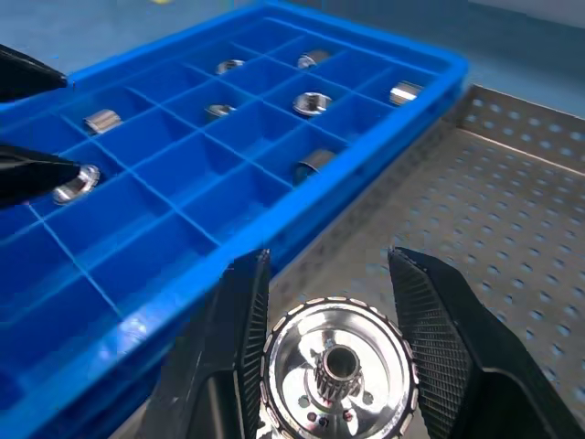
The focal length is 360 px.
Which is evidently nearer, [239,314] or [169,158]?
[239,314]

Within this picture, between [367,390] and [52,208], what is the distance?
0.840 ft

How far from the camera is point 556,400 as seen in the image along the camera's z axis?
0.187ft

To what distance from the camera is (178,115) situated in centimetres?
29.4

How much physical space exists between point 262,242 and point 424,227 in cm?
13.3

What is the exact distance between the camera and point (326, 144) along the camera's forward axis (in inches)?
10.83

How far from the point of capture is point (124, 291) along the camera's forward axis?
0.709 feet

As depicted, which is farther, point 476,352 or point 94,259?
point 94,259

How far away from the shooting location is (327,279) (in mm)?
225

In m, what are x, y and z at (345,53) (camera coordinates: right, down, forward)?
(0.055, -0.155, 0.337)

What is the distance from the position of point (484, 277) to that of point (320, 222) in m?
0.112

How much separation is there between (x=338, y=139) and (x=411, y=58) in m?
0.118

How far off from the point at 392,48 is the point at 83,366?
0.322 meters

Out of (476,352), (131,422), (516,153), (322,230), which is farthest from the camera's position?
(516,153)

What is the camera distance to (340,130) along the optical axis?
30.6 cm

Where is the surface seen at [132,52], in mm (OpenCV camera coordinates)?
(-130, -140, 304)

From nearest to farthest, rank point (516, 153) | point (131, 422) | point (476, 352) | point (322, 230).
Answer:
point (476, 352), point (131, 422), point (322, 230), point (516, 153)

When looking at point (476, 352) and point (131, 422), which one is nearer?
point (476, 352)

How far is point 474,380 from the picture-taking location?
61 millimetres

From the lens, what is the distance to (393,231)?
252 mm

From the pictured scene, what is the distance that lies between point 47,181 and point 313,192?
0.414 ft

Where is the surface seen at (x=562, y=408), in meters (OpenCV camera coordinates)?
(0.044, 0.030, 0.056)

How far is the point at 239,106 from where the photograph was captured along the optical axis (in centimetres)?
31.0
